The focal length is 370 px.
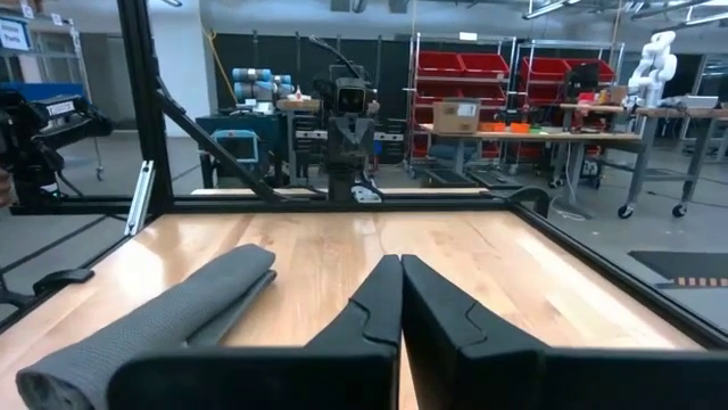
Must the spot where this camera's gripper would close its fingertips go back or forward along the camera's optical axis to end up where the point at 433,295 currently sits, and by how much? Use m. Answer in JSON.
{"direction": "back", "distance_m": 0.031}

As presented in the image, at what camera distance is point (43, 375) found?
0.260 metres

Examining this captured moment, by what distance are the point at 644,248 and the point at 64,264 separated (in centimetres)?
380.4

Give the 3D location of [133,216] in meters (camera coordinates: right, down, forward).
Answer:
(-0.405, 0.017, 0.639)

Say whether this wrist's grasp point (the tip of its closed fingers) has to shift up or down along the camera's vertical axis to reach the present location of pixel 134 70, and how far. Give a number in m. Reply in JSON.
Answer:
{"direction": "up", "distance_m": 0.256}

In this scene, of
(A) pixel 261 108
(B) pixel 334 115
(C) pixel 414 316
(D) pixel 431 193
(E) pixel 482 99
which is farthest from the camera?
(E) pixel 482 99

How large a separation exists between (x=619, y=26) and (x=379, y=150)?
525.8 cm

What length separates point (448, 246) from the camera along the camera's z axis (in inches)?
23.98

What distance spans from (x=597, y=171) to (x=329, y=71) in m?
4.177

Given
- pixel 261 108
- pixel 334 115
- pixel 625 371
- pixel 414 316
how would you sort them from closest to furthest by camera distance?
1. pixel 625 371
2. pixel 414 316
3. pixel 334 115
4. pixel 261 108

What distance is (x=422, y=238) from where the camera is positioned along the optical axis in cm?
63.9

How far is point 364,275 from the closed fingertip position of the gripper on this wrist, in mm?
408

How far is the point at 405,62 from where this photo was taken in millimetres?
4366

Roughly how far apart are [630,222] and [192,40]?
5124 millimetres

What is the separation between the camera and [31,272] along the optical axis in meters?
2.048

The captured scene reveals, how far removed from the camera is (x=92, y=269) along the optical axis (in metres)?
0.507

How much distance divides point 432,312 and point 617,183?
16.937 feet

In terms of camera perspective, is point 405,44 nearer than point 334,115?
No

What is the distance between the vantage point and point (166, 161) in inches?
27.75

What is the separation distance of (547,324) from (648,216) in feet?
12.241

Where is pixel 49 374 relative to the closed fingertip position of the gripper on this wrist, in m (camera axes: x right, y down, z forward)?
(-0.234, 0.099, 0.149)

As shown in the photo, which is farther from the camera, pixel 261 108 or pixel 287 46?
pixel 287 46

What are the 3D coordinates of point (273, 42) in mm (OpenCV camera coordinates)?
(-1098, -1952, 4367)

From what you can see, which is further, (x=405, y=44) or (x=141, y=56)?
(x=405, y=44)

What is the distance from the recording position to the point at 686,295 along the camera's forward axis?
2.077 m

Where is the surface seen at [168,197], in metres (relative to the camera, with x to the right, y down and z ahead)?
(-0.390, -0.019, 0.727)

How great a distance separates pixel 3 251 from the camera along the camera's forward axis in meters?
2.246
